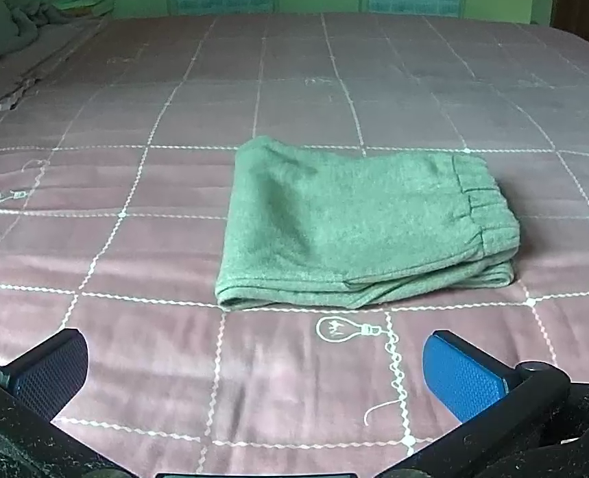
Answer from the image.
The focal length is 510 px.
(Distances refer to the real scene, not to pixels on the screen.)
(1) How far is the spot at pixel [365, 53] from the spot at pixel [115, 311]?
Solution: 868 millimetres
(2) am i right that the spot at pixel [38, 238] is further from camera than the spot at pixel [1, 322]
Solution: yes
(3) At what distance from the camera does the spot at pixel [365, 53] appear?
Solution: 1084 millimetres
